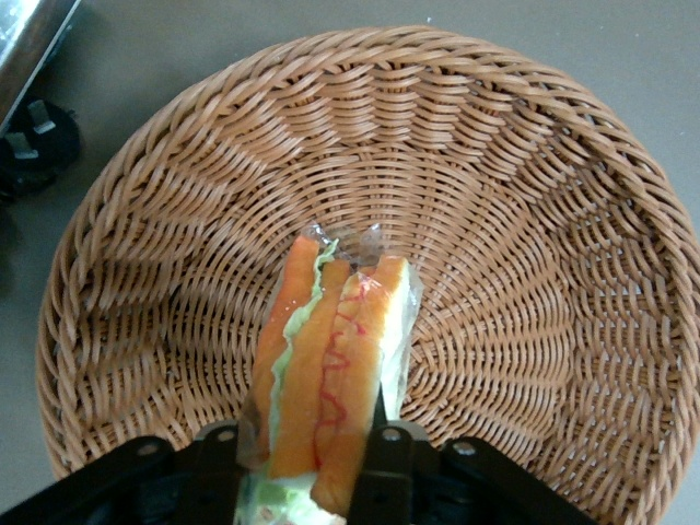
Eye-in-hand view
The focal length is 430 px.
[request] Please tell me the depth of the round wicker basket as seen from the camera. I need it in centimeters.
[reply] approx. 22.5 cm
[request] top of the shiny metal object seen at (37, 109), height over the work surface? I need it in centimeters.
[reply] approx. 2.5 cm
